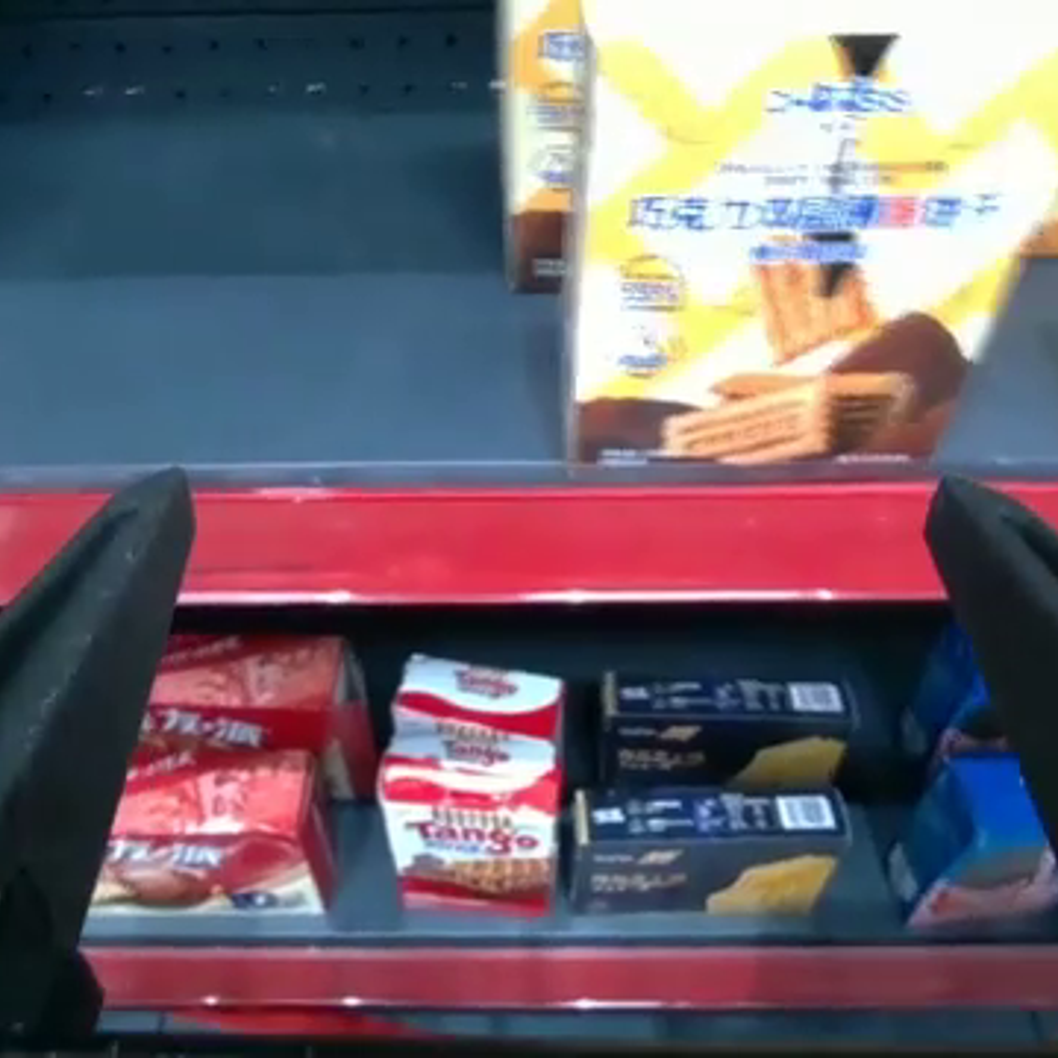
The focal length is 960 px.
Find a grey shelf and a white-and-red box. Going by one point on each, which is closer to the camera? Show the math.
Grey shelf: pixel (151, 368), depth ≈ 36.5 cm
White-and-red box: pixel (468, 780), depth ≈ 54.9 cm
Comparison: 36.5 < 54.9
Closer: grey shelf
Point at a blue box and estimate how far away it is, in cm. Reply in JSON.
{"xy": [988, 827], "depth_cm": 53.8}
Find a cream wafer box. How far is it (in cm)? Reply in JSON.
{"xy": [812, 221], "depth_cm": 24.6}
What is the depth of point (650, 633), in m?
0.69
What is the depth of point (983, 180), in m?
0.24
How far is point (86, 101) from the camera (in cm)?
51.1
